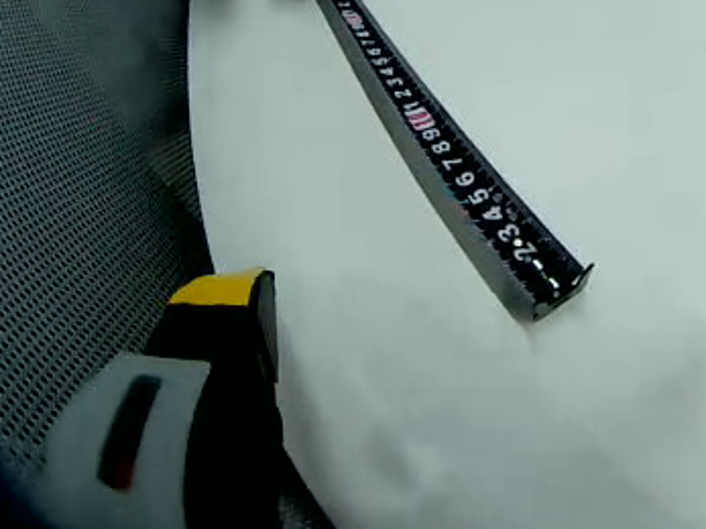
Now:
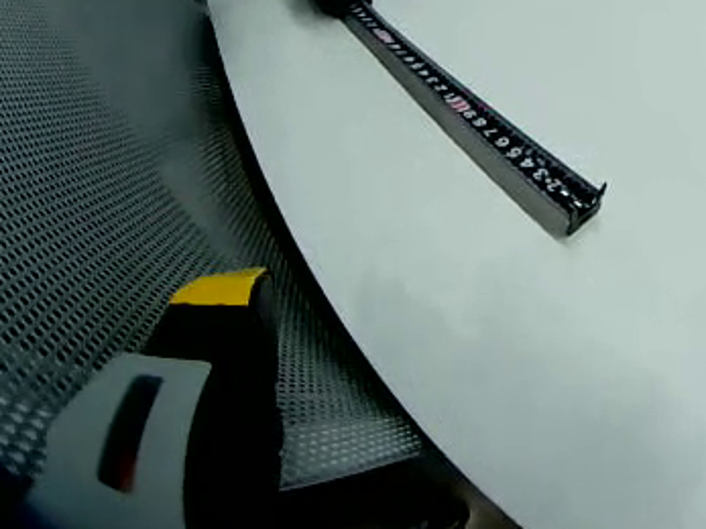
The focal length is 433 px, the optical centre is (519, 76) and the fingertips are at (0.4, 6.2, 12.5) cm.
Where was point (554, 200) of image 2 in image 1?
[520, 277]
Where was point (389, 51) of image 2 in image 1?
[355, 41]
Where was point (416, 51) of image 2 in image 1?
[385, 41]
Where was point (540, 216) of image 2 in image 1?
[504, 287]
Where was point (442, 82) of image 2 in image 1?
[407, 85]
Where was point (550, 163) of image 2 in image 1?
[524, 218]
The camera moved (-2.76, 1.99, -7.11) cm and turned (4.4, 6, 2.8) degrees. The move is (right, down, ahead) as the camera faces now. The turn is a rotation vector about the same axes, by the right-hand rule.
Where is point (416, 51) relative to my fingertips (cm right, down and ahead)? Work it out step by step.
Match in image 1: (385, 41)
Lens distortion: small
With the camera's turn undone = (385, 41) rotated by (-4.4, -6, -2.8) degrees = (333, 82)
Shift in x = 333 − 416 = -83 px
Pixels from centre = 333 − 519 = -186 px
Depth = (focal length × move right − pixels from centre × move ahead) / shift = (433 × (-2.76) − (-186) × (-7.11)) / (-83) = (-1195.08 − 1322.46) / (-83) = -2517.54 / (-83) = 30.3 cm
Right of the camera ≈ -7.4 cm
Down from the camera ≈ -1.8 cm
From the fingertips = (right, down, depth) − fingertips = (-7.4, -1.8, 30.3) − (0.4, 6.2, 12.5) = (-7.8, -8.0, 17.8) cm
Between the fingers? no
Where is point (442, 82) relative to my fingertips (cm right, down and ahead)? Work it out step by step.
Match in image 1: (407, 85)
Lens distortion: small
With the camera's turn undone = (407, 85) rotated by (-4.4, -6, -2.8) degrees = (358, 126)
Shift in x = 358 − 442 = -84 px
Pixels from centre = 358 − 519 = -161 px
Depth = (focal length × move right − pixels from centre × move ahead) / shift = (433 × (-2.76) − (-161) × (-7.11)) / (-84) = (-1195.08 − 1144.71) / (-84) = -2339.79 / (-84) = 27.9 cm
Right of the camera = (x − centre x) × depth / focal length = (442 − 519) × 27.9 / 433 = -5.0 cm
Down from the camera = (y − centre y) × depth / focal length = (82 − 76) × 27.9 / 433 = 0.4 cm
From the fingertips = (right, down, depth) − fingertips = (-5.0, 0.4, 27.9) − (0.4, 6.2, 12.5) = (-5.4, -5.8, 15.4) cm
Between the fingers? no
